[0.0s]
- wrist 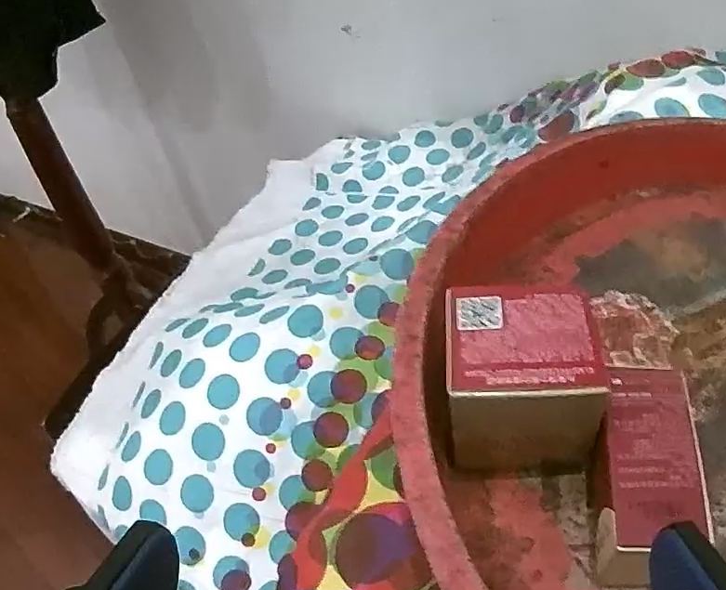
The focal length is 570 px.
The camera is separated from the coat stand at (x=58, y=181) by 0.816 meters.
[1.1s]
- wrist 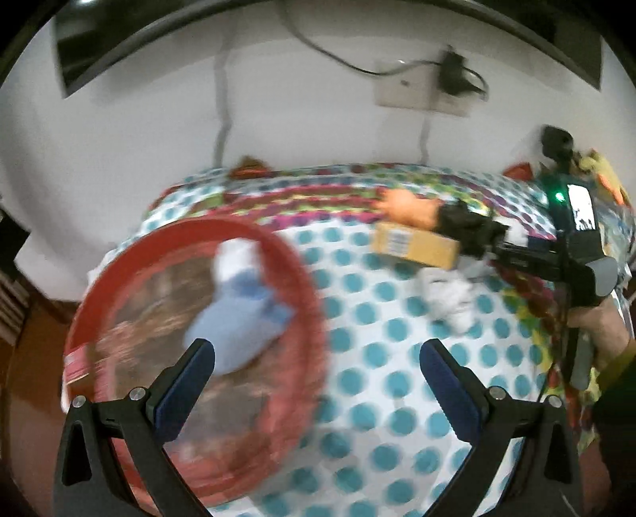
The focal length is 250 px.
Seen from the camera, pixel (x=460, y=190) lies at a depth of 0.353 meters.
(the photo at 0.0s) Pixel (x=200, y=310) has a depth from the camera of 0.480 meters.
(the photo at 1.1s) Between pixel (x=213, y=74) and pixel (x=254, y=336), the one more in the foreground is pixel (x=254, y=336).
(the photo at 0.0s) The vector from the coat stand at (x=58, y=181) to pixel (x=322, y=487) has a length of 0.734 meters.
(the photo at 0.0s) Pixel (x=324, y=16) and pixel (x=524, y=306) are 0.556 meters apart.
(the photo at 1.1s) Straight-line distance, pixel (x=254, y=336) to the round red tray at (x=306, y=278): 0.068 meters.
